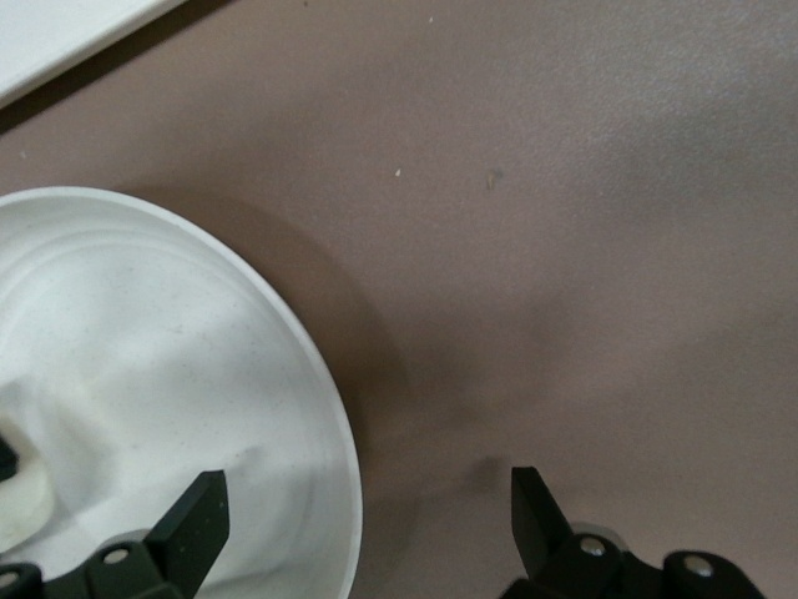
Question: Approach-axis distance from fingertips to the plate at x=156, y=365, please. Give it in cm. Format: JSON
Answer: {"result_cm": 1.9}

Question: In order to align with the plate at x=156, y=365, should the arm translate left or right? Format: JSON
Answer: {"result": "left"}

